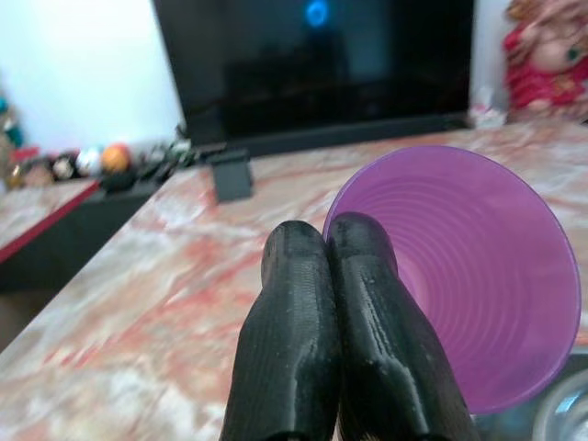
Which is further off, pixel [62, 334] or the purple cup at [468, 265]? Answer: Pixel [62, 334], it's more distant.
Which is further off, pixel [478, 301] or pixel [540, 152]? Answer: Pixel [540, 152], it's more distant.
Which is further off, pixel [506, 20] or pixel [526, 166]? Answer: Pixel [506, 20], it's more distant.
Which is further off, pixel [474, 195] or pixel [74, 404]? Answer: Pixel [74, 404], it's more distant.
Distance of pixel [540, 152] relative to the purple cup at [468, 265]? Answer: Just about 23.8 inches.
